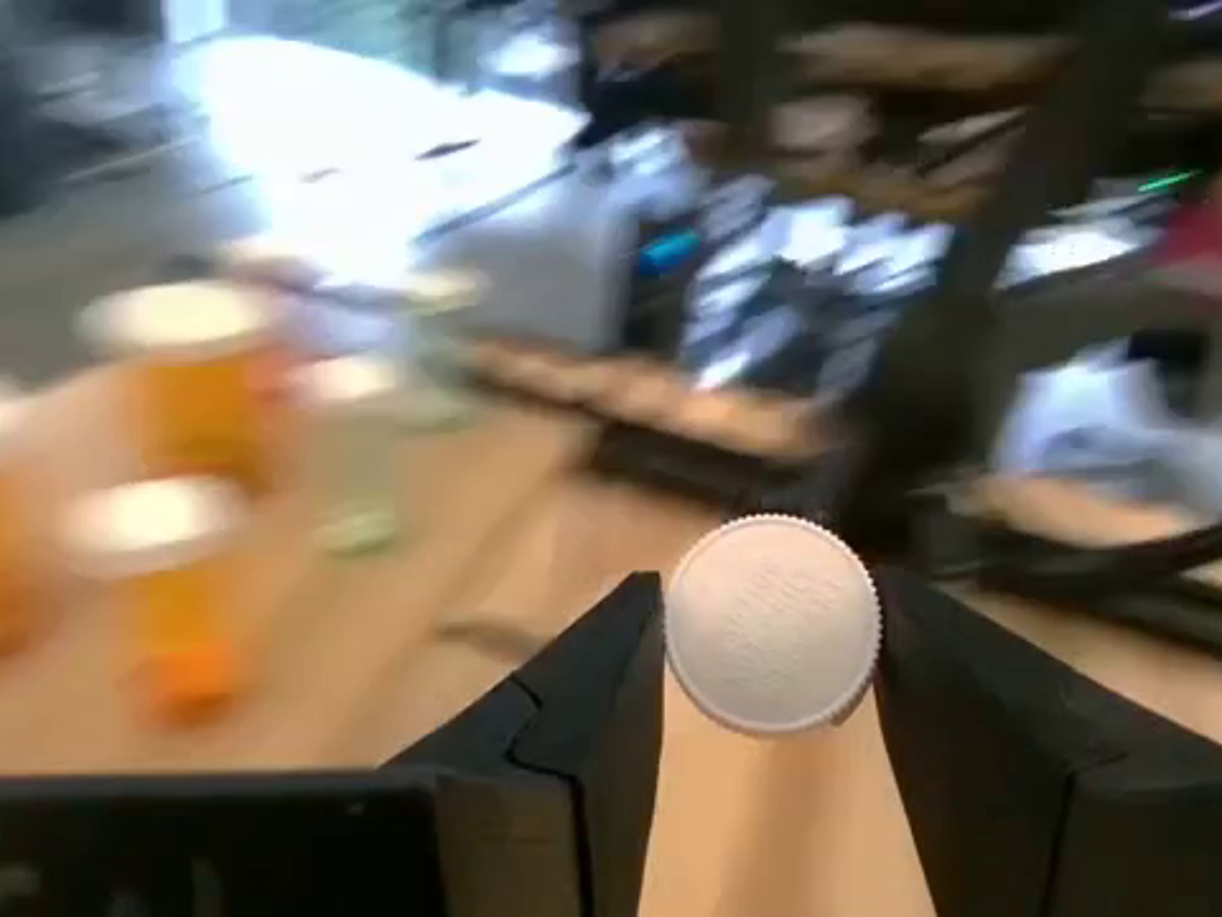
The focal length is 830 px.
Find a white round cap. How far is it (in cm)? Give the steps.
Pixel: (772, 620)
Endpoints: (772, 515), (772, 734)
Apparent span = 734 - 515 = 219 px
Physical span ~ 2.7 cm
Distance = focal length * physical span / apparent span = 830 * 2.7 / 219 = 10.2 cm
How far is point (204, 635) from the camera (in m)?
0.199
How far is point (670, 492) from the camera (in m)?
0.599
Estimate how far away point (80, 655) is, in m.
0.220
